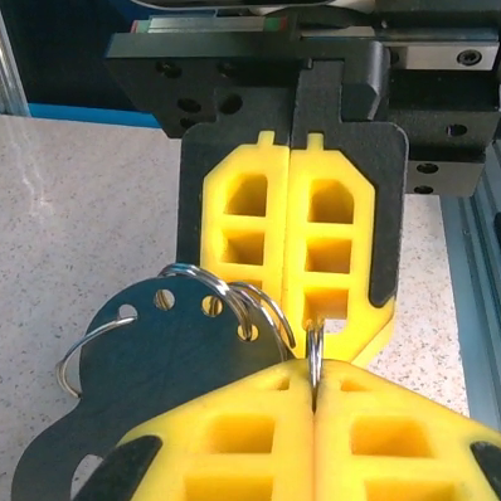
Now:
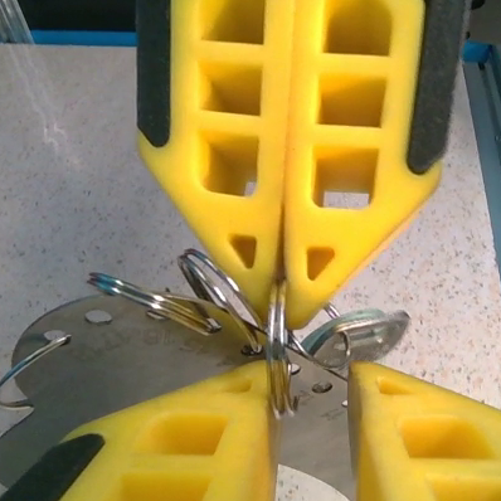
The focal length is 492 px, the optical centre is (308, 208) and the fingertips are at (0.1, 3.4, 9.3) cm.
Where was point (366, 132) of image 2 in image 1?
[339, 277]
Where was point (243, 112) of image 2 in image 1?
[251, 263]
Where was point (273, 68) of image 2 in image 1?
[273, 233]
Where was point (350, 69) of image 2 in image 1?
[326, 233]
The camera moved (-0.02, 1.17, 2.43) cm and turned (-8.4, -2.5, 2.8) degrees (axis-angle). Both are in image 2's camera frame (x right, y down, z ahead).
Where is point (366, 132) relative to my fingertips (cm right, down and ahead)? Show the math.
In image 1: (339, 277)
Lens distortion: small
Without the rotation = (339, 277) rotated by (8.4, 2.5, -2.8) degrees = (362, 202)
Parallax in y = 202 - 132 = 70 px
Pixels from centre = 202 - 208 = -6 px
Depth = (focal length * move down - pixels from centre * move ahead) / parallax = (492 * 1.17 - (-6) * 2.43) / 70 = (575.64 - (-14.58)) / 70 = 590.22 / 70 = 8.4 cm
Right of the camera = (x - centre x) * depth / focal length = (366 - 308) * 8.4 / 492 = 1.0 cm
Down from the camera = (y - centre y) * depth / focal length = (132 - 208) * 8.4 / 492 = -1.3 cm
Offset = (right, down, depth) - fingertips = (1.0, -1.3, 8.4) - (0.1, 3.4, 9.3) = (0.9, -4.7, -0.9) cm
Between the fingers? no
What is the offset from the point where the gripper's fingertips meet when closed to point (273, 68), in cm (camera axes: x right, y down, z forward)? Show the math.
In image 1: (273, 233)
Lens distortion: small
Without the rotation = (273, 233) rotated by (8.4, 2.5, -2.8) degrees = (294, 162)
Parallax in y = 162 - 68 = 94 px
Pixels from centre = 162 - 208 = -46 px
Depth = (focal length * move down - pixels from centre * move ahead) / parallax = (492 * 1.17 - (-46) * 2.43) / 94 = (575.64 - (-111.78)) / 94 = 687.42 / 94 = 7.3 cm
Right of the camera = (x - centre x) * depth / focal length = (273 - 308) * 7.3 / 492 = -0.5 cm
Down from the camera = (y - centre y) * depth / focal length = (68 - 208) * 7.3 / 492 = -2.1 cm
Offset = (right, down, depth) - fingertips = (-0.5, -2.1, 7.3) - (0.1, 3.4, 9.3) = (-0.6, -5.5, -2.0) cm
Between the fingers? no
